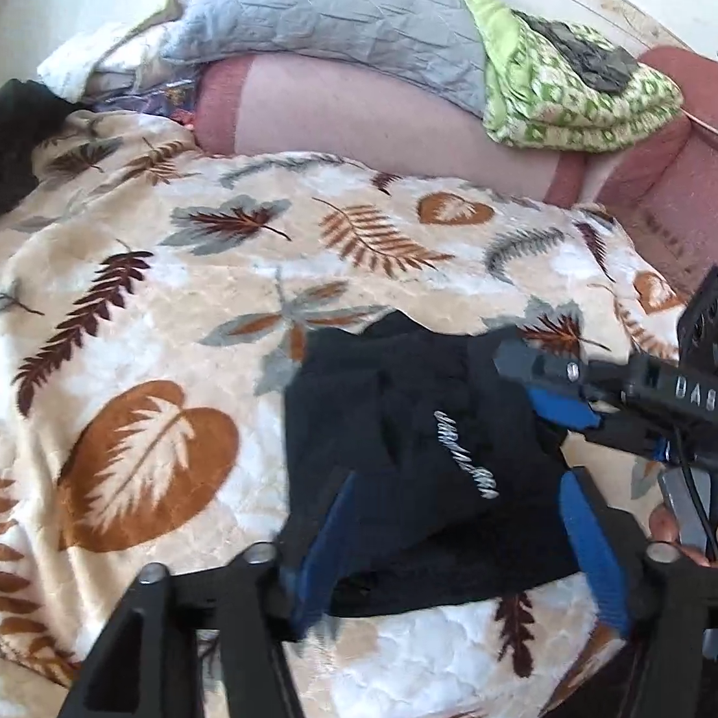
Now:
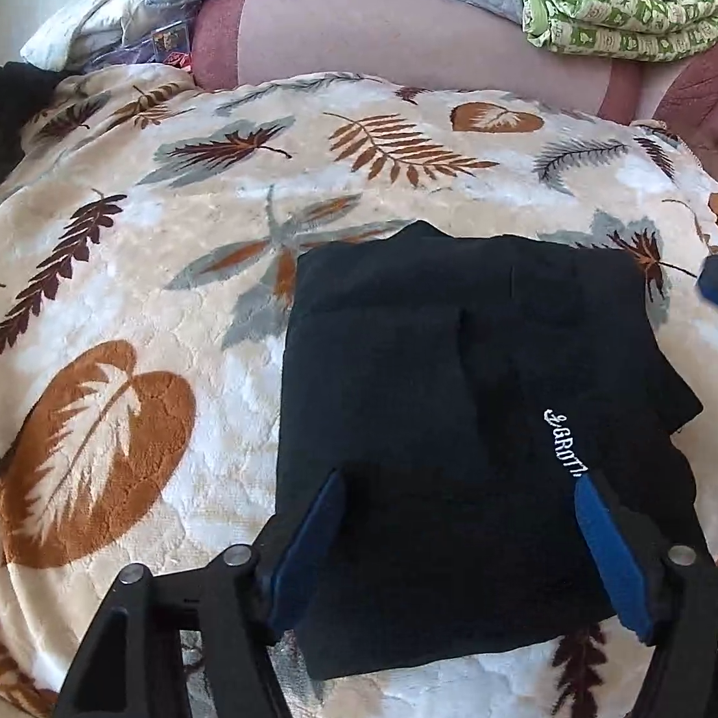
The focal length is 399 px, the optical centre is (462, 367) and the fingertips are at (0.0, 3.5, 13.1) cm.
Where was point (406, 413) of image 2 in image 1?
[397, 442]
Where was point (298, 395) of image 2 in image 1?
[312, 433]
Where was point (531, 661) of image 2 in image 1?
[479, 614]
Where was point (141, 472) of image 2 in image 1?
[198, 480]
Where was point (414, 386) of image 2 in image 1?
[401, 427]
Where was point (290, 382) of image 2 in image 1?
[306, 424]
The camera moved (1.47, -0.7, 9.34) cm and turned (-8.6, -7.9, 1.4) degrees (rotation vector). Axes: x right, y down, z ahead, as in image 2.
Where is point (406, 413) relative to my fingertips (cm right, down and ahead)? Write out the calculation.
Same point in image 1: (397, 442)
Lens distortion: small
Corrected for the turn = (397, 442) rotated by (8.6, 7.9, -1.4) degrees = (454, 381)
Shift in x = 454 - 406 = 48 px
Pixels from centre = 454 - 462 = -8 px
Depth = (focal length · move right - pixels from centre · move ahead) / shift = (399 · 1.47 - (-8) · 9.34) / 48 = (586.53 - (-74.72)) / 48 = 661.25 / 48 = 13.8 cm
Right of the camera = (x - centre x) · depth / focal length = (406 - 462) · 13.8 / 399 = -1.9 cm
Down from the camera = (y - centre y) · depth / focal length = (413 - 367) · 13.8 / 399 = 1.6 cm
From the fingertips = (right, down, depth) - fingertips = (-1.9, 1.6, 13.8) - (0.0, 3.5, 13.1) = (-1.9, -1.9, 0.7) cm
Between the fingers? maybe
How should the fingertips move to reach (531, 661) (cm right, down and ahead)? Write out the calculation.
Same point in image 1: (479, 614)
Lens distortion: too large to triangulate
Estimated depth ≈ 13.5 cm
Right of the camera ≈ 3.0 cm
Down from the camera ≈ 12.6 cm
From the fingertips = (right, down, depth) - fingertips = (3.0, 12.6, 13.5) - (0.0, 3.5, 13.1) = (3.0, 9.1, 0.4) cm
Between the fingers? no
